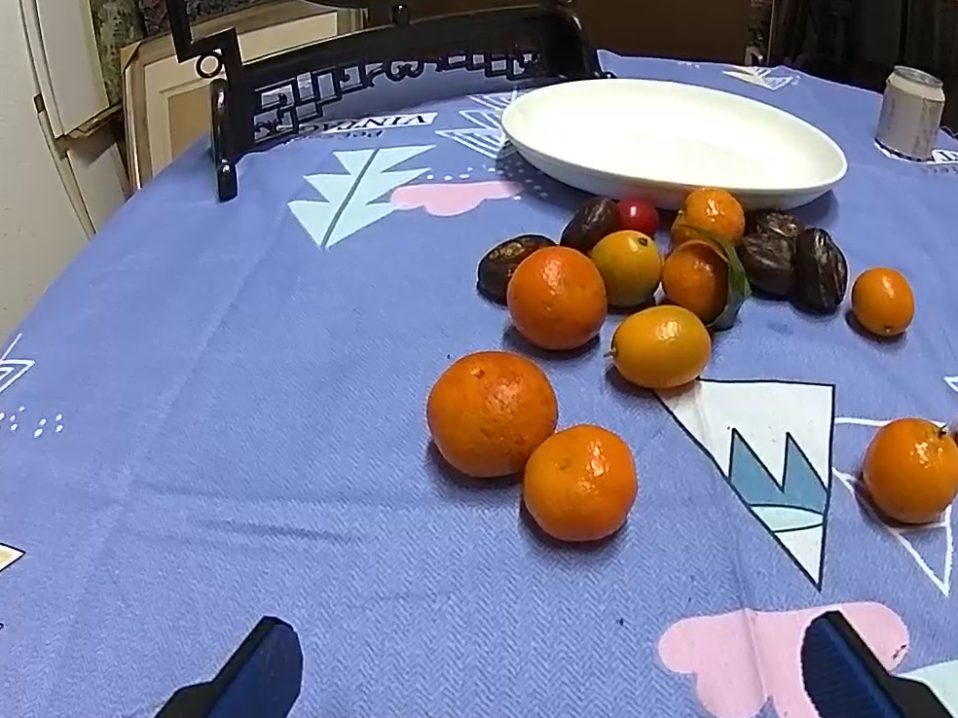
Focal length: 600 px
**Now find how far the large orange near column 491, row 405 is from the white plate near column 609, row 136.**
About 13.5 inches.

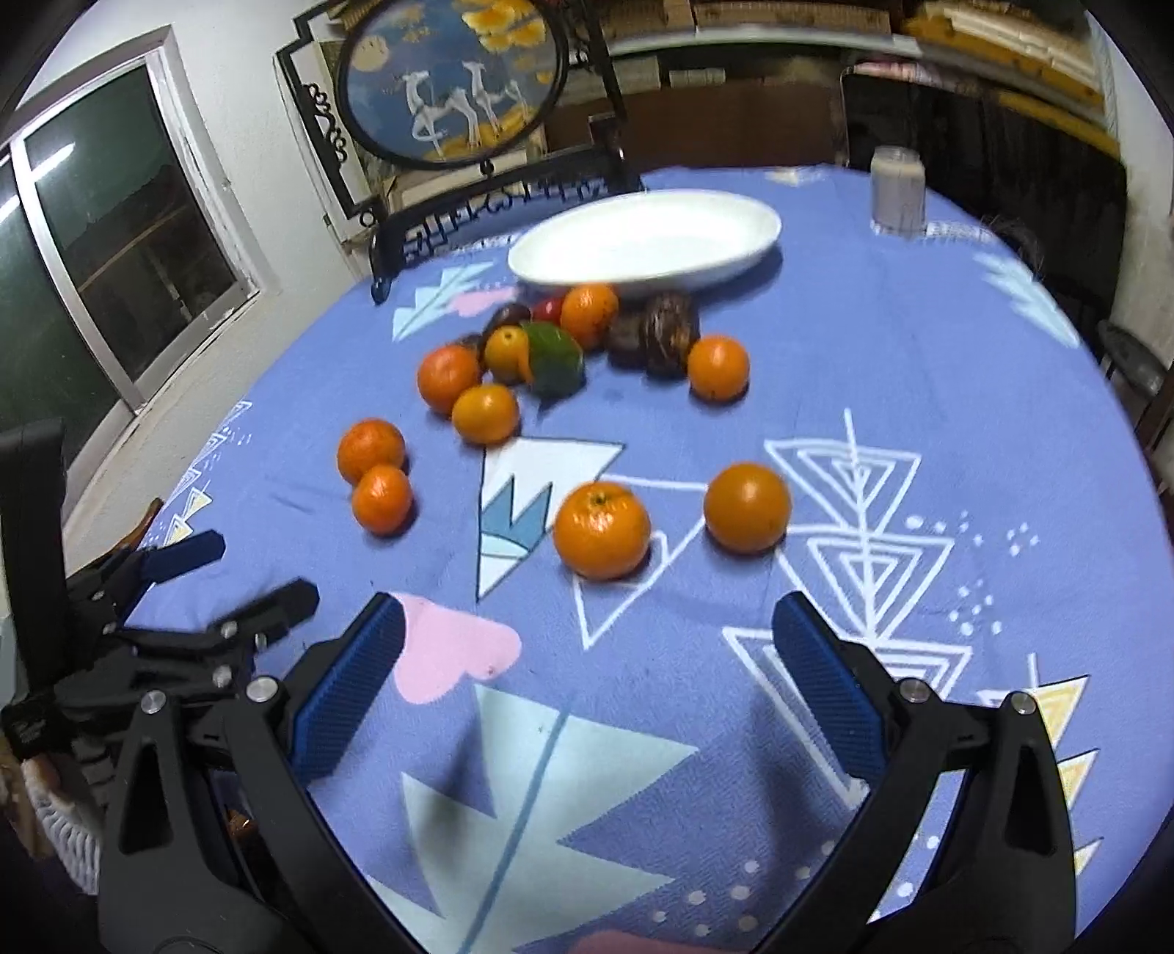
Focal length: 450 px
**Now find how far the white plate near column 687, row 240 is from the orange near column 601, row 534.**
About 13.8 inches.

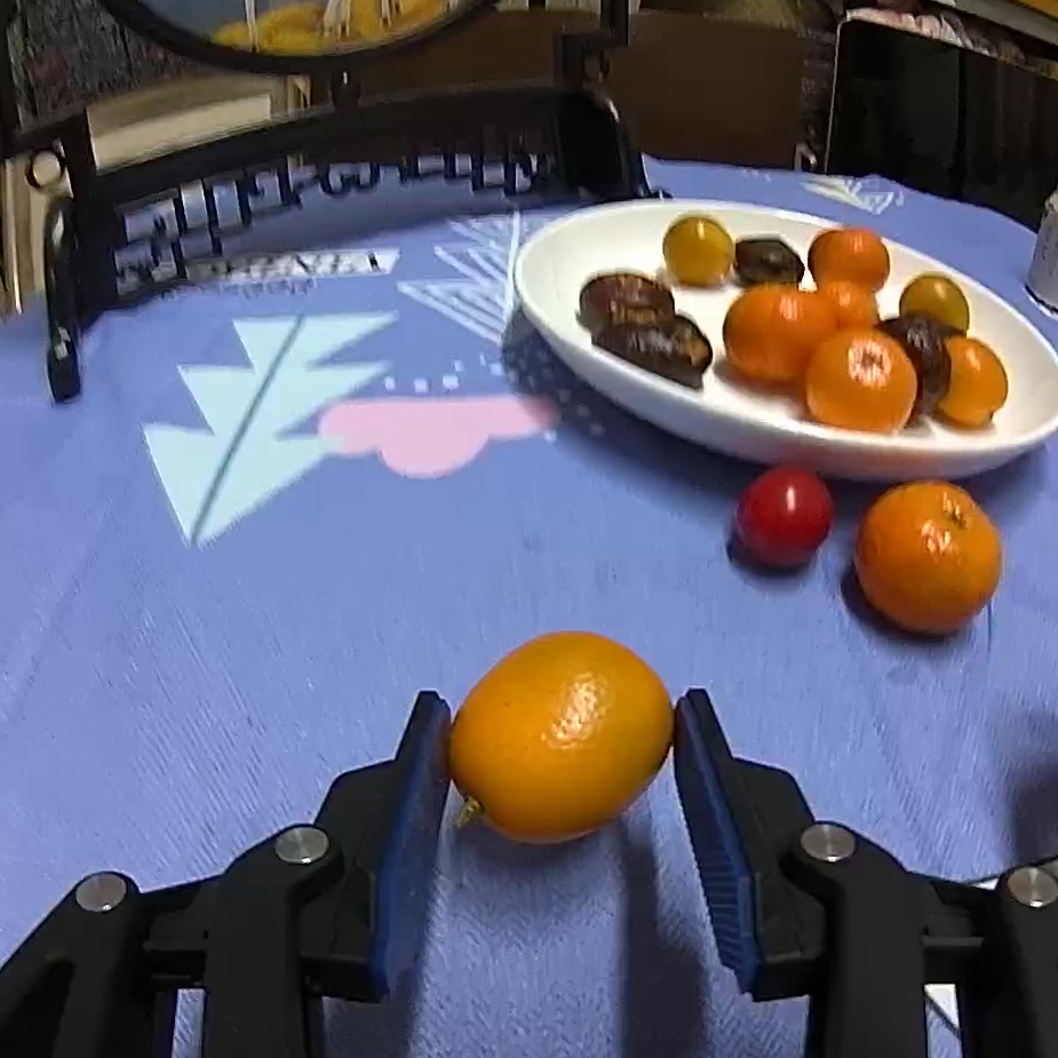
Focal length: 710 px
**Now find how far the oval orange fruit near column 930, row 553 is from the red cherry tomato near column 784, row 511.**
About 1.7 inches.

